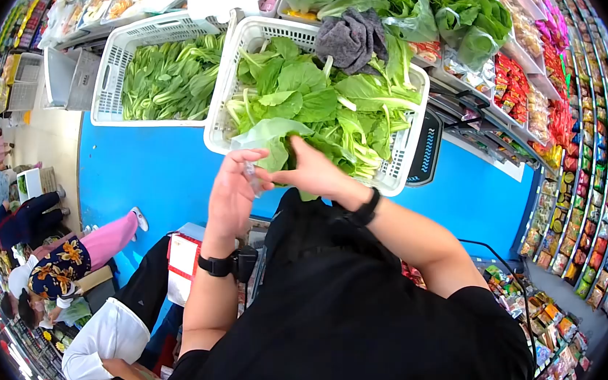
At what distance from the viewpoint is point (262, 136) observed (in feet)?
1.66

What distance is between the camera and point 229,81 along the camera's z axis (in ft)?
1.94

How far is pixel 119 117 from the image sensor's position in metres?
0.72

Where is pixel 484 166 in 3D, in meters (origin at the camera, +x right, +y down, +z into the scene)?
(1.823, -0.225, 1.705)

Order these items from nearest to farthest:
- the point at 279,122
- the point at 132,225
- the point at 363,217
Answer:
the point at 363,217 < the point at 279,122 < the point at 132,225

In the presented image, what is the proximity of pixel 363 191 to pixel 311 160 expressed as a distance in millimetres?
107

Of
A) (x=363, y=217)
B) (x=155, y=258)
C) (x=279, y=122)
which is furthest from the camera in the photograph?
(x=155, y=258)

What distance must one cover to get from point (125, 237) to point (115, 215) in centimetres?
43.1

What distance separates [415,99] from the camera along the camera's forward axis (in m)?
0.58

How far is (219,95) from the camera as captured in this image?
56.4 centimetres

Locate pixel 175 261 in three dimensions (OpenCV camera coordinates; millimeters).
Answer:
(-799, 447, 1177)

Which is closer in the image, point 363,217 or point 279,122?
point 363,217

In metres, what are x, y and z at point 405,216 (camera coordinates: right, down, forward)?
(0.164, 0.043, 0.337)

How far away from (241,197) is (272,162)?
0.14 m

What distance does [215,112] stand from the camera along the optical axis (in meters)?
0.57

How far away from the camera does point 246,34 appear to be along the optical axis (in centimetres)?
55.9

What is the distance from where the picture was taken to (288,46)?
1.987ft

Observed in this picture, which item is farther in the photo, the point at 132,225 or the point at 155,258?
the point at 132,225

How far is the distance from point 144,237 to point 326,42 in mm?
2082

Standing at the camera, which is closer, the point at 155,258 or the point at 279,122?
the point at 279,122

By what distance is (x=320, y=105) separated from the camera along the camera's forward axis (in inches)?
24.72

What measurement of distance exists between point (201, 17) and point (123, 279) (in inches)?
96.66

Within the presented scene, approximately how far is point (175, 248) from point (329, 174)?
3.945 ft
